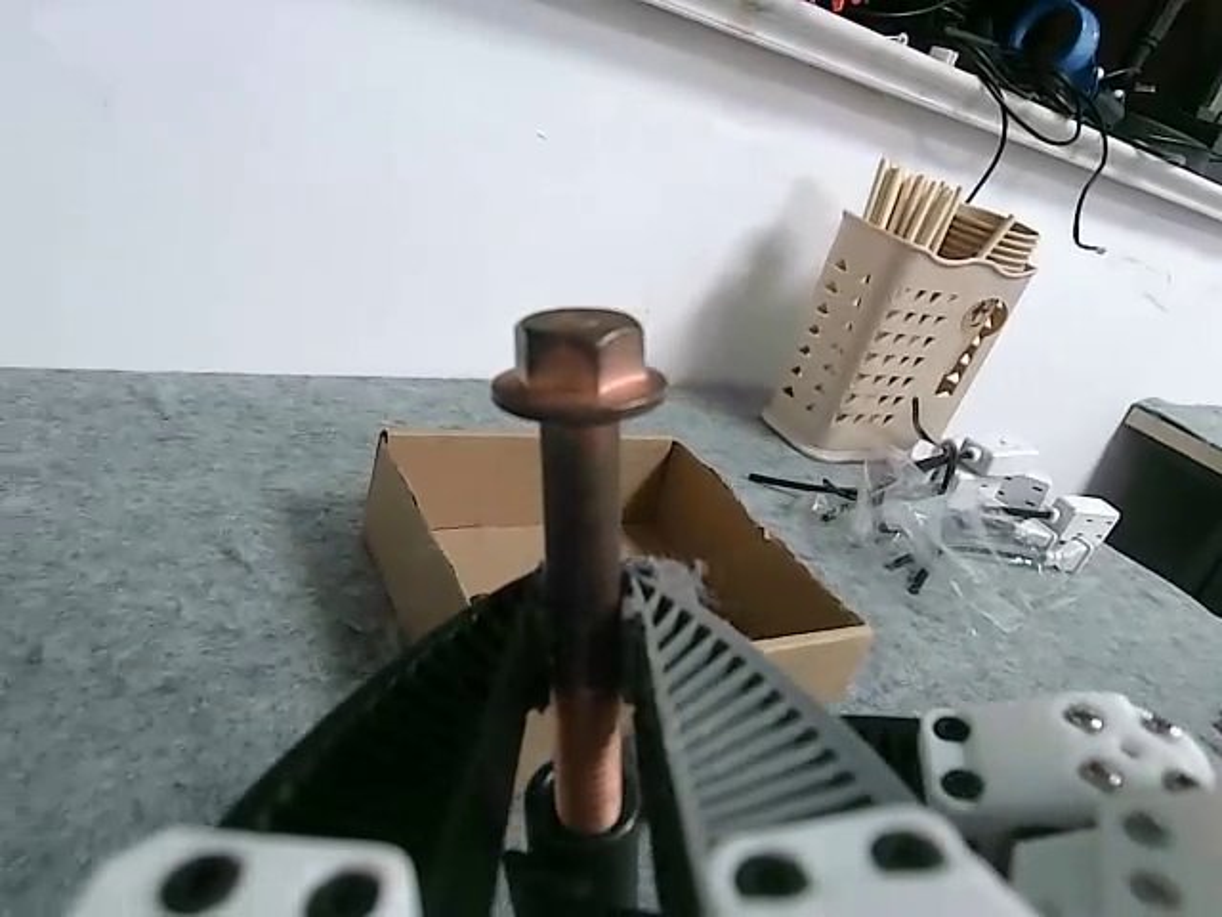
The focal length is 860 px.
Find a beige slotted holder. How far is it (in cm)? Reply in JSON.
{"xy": [902, 325], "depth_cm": 58.3}
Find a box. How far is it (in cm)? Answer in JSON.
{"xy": [455, 497], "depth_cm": 38.9}
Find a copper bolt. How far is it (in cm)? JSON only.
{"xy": [579, 381], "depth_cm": 10.2}
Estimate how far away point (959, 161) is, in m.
0.710
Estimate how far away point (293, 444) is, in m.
0.429
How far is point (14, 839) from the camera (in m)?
0.221
